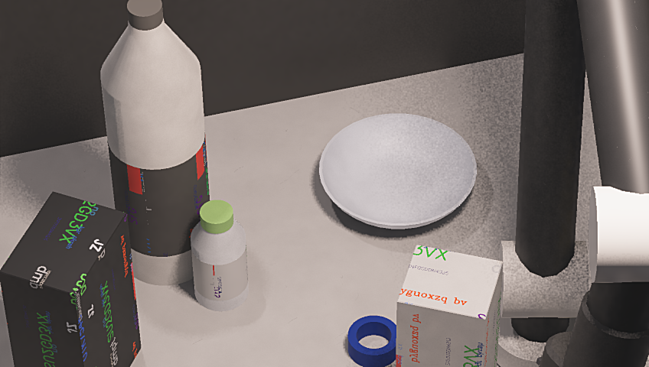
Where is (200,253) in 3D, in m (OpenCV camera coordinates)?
(-0.112, 0.063, 2.137)

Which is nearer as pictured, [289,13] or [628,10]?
[628,10]

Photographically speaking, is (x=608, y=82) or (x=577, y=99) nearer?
(x=608, y=82)

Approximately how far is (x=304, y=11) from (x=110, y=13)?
0.640ft

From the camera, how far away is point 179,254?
85.99 inches

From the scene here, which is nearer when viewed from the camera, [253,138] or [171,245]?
[171,245]

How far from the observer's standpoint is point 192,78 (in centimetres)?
205.9

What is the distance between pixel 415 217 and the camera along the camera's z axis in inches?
89.04

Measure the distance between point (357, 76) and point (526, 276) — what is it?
16.05 inches

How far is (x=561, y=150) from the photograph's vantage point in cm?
197.7

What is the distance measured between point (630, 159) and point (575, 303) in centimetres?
42.4

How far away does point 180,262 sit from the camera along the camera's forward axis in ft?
7.191

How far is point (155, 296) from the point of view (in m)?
2.201

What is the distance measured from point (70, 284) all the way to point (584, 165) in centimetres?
58.8

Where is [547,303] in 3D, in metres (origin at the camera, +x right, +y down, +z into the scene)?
(0.195, 0.104, 2.061)

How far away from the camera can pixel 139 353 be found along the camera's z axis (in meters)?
2.153

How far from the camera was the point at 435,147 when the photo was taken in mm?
2311
